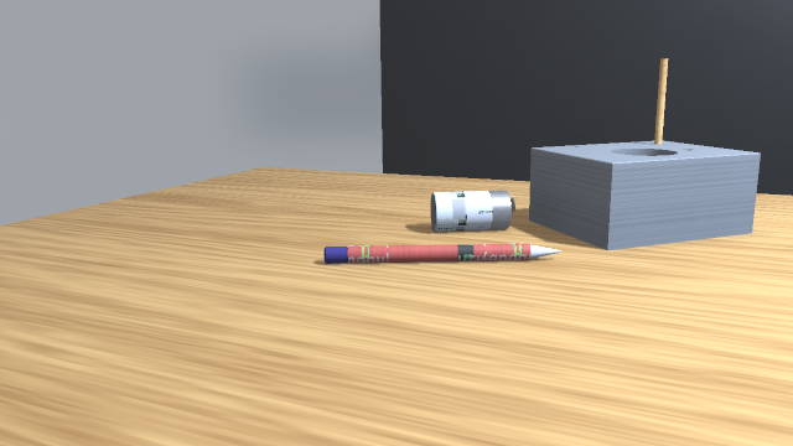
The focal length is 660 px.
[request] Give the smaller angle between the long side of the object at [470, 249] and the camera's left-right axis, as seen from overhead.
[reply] About 1°.
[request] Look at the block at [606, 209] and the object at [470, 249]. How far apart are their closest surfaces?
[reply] About 0.036 m.
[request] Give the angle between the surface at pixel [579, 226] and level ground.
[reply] About 90°.
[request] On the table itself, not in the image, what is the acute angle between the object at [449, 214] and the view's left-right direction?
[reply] About 6°.
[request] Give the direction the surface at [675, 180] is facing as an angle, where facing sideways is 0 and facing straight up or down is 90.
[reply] About 0°.
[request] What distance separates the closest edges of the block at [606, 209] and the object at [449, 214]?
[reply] About 0.023 m.
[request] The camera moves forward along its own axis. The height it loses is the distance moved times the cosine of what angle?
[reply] About 77°.
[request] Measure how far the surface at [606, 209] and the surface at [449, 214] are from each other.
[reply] About 0.098 m.
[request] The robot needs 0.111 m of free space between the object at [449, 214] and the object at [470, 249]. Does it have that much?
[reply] No.
